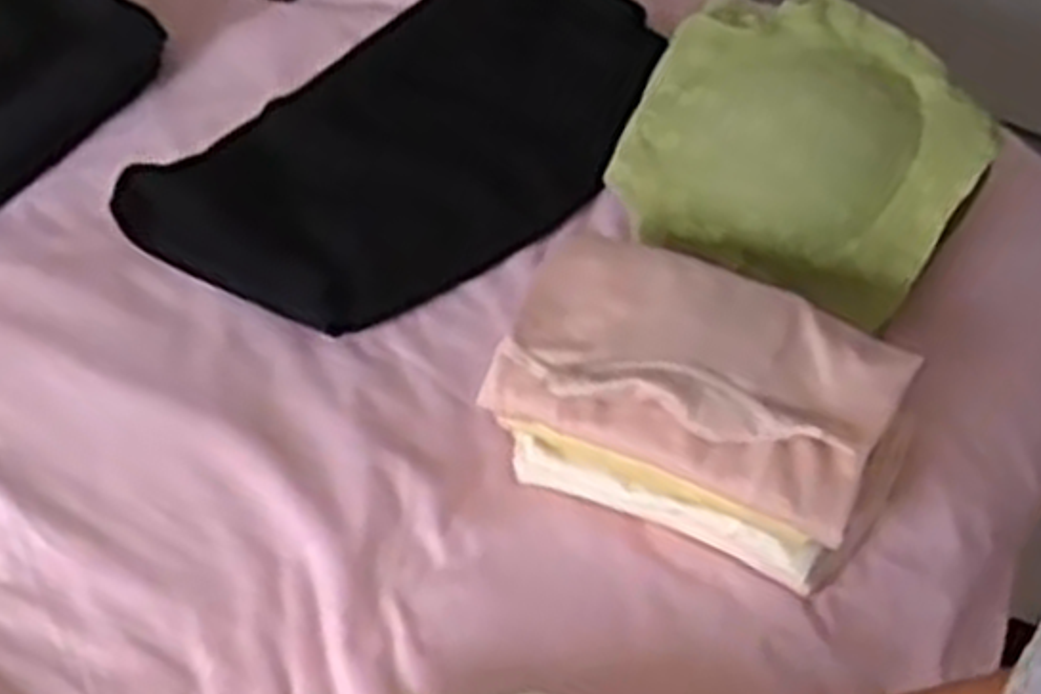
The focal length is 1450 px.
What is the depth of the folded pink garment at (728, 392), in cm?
69.3
